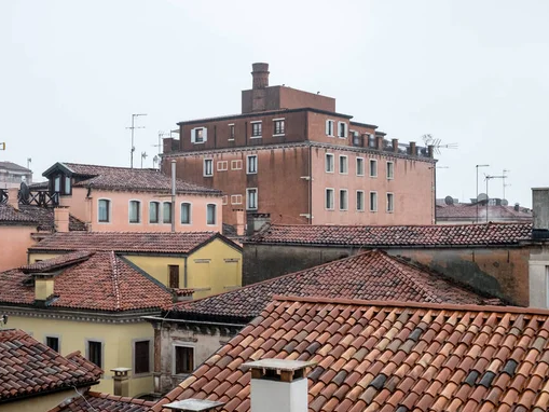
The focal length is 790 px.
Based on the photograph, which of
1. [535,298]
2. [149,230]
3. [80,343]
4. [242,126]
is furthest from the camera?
[242,126]

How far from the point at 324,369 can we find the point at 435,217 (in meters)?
55.1

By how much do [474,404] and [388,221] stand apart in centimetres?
5042

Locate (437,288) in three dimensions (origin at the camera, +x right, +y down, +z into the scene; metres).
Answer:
(4.52, 2.29, 21.98)

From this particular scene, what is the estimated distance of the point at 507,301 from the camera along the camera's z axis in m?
22.4

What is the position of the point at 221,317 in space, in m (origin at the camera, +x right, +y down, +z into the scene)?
(-1.52, 3.21, 22.86)

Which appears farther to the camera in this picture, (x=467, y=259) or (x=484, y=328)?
(x=467, y=259)

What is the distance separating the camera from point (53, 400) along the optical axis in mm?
14739

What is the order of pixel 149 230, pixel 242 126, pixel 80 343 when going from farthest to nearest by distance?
pixel 242 126
pixel 149 230
pixel 80 343

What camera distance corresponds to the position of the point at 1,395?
1351 centimetres

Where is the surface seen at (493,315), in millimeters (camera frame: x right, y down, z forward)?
(2676, 1338, 9679)

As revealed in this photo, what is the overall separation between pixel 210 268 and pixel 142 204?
15042 mm

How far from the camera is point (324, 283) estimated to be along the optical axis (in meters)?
23.1

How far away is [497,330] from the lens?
9.27 m

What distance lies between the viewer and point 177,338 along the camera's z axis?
79.5 feet

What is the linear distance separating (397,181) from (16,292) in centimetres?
3538

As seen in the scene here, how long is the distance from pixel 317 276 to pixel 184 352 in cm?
464

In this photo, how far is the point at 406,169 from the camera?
59924mm

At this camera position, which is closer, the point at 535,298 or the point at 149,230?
the point at 535,298

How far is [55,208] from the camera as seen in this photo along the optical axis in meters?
38.7

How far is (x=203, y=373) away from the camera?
9852mm

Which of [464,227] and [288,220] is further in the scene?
[288,220]

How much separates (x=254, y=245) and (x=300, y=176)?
23.3 meters
